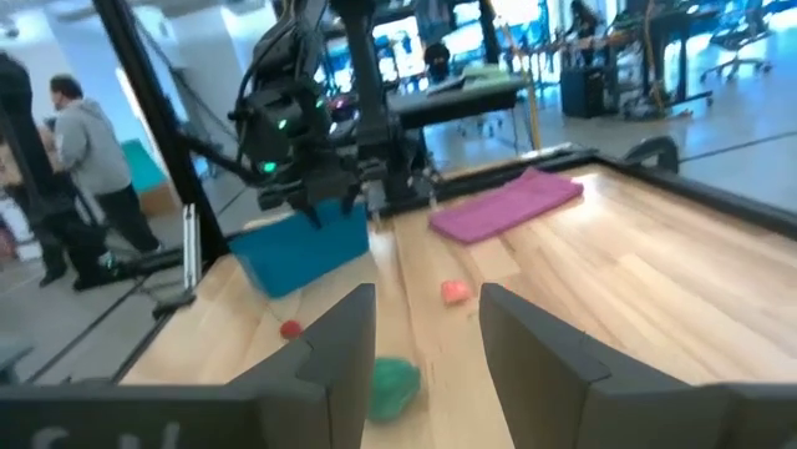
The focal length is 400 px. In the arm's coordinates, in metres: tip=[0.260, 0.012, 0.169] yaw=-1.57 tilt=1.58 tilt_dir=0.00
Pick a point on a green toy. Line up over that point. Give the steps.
Green toy: pixel (396, 376)
Spot straight below the gripper: below the image
Offset right in the image ≈ -0.048 m
Offset up in the image ≈ 0.153 m
Image right, in the arm's axes = (cos(yaw), sin(yaw)) = (cos(-1.57), sin(-1.57)) = (0.001, -1.000)
Image up, in the arm's axes = (-sin(yaw), cos(yaw)) = (1.000, 0.001)
Move = offset right × image right + offset up × image up = -0.048 × (0.001, -1.000) + 0.153 × (1.000, 0.001) = (0.153, 0.048) m
Goal = tip + move = (0.260, 0.012) + (0.153, 0.048) = (0.413, 0.060) m
Length of the move = √(0.153² + 0.048²) = 0.160 m
Lined up to begin with (within 0.02 m)? 0.160 ≥ 0.02, so no
